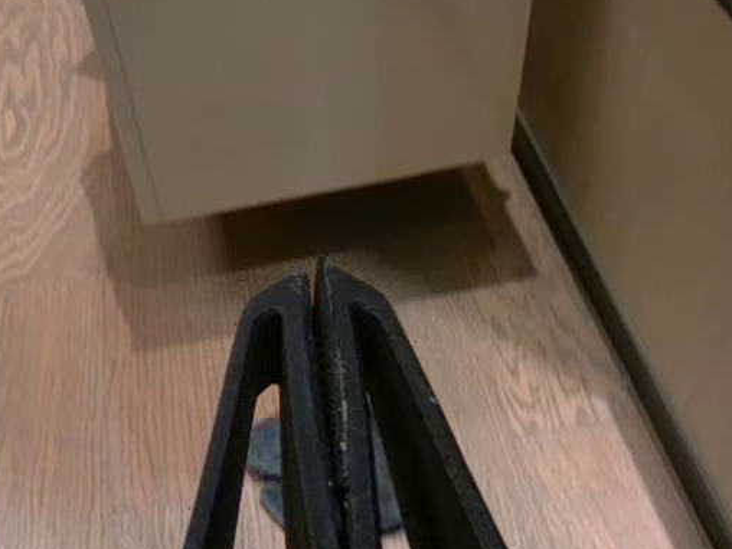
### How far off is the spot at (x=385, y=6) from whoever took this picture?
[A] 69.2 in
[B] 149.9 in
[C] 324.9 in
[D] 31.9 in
[D] 31.9 in

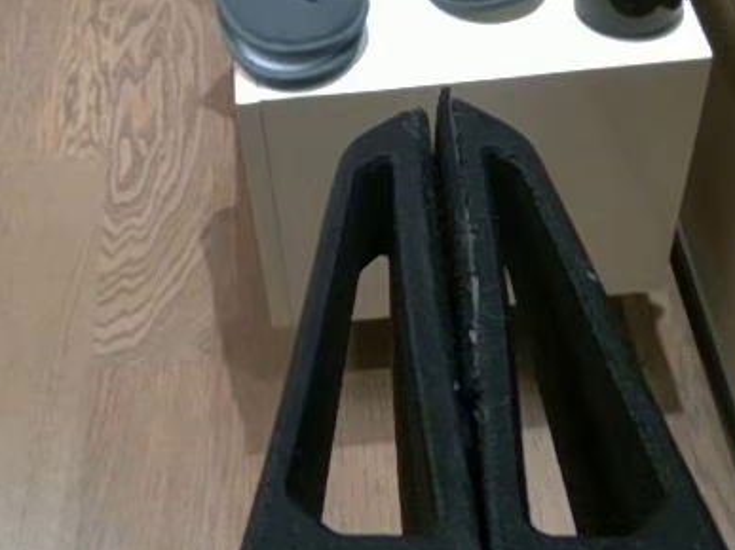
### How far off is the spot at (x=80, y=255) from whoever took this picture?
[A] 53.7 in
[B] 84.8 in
[A] 53.7 in

